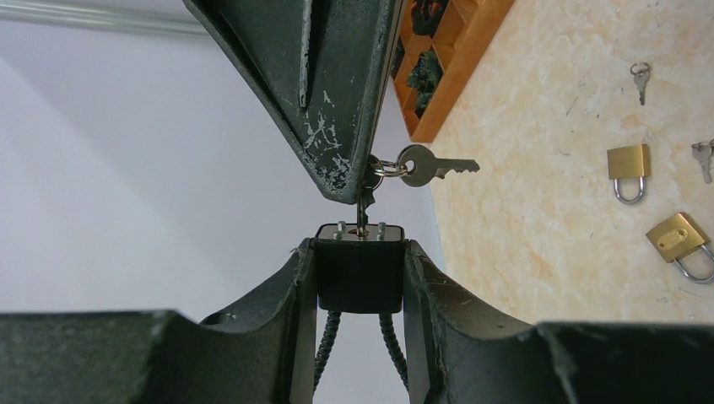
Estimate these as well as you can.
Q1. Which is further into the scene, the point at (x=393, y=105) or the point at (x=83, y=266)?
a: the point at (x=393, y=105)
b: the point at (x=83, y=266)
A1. a

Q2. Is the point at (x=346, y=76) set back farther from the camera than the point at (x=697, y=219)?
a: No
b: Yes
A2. a

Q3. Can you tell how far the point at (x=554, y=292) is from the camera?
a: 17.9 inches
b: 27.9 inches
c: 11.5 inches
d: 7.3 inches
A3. a

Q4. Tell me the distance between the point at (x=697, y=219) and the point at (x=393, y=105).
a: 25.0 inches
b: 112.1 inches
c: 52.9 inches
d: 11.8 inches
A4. a

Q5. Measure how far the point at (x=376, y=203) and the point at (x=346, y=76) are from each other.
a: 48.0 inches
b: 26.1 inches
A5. b

